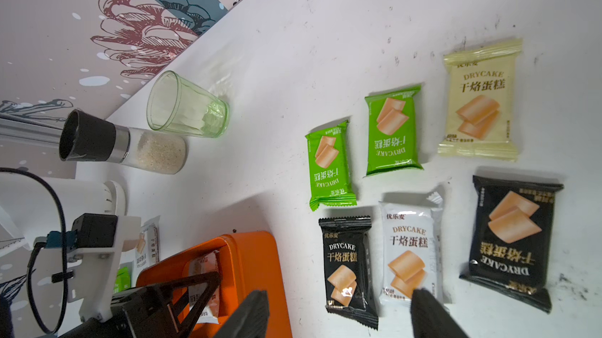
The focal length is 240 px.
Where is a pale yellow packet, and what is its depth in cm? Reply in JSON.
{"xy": [480, 69], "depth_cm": 19.3}
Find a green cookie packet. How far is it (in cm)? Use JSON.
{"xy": [330, 178], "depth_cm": 24.4}
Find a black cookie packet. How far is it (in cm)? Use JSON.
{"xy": [513, 221], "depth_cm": 16.8}
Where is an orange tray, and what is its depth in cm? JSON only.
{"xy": [248, 257], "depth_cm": 24.4}
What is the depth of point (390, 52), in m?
0.249
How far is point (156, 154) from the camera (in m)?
0.360
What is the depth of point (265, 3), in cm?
36.0
